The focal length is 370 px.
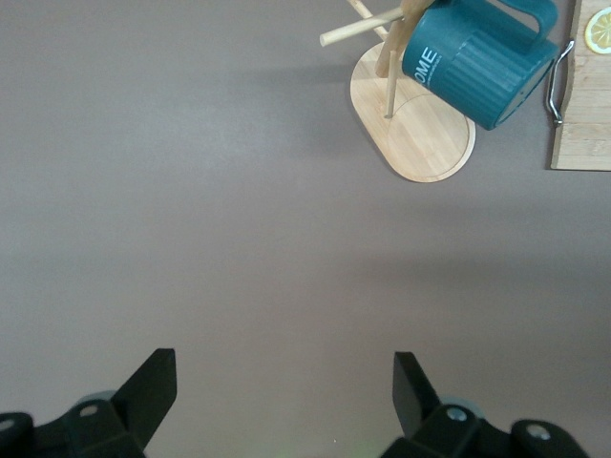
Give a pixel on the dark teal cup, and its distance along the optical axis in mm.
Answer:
(477, 62), 287 mm

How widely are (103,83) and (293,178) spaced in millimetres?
334

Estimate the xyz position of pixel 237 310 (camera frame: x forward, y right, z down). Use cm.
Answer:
(62.9, -12.1, 13.2)

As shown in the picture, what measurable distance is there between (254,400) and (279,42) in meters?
0.59

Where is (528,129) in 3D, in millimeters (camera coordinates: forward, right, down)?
(545, 327, -154)

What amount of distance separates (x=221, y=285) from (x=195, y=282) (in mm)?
44

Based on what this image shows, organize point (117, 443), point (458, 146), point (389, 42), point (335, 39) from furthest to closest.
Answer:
point (458, 146)
point (389, 42)
point (335, 39)
point (117, 443)

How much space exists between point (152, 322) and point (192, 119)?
0.35m

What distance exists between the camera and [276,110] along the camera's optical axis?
0.56 meters

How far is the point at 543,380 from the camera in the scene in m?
0.61

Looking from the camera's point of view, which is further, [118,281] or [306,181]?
[118,281]

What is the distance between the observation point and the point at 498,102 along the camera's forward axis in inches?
11.48

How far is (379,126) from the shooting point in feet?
1.81

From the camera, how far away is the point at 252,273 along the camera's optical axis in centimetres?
61.5

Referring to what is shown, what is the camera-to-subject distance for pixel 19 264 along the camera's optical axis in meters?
0.64

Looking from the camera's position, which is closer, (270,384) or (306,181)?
(306,181)

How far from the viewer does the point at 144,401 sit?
0.12 meters

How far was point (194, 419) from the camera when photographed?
0.67m
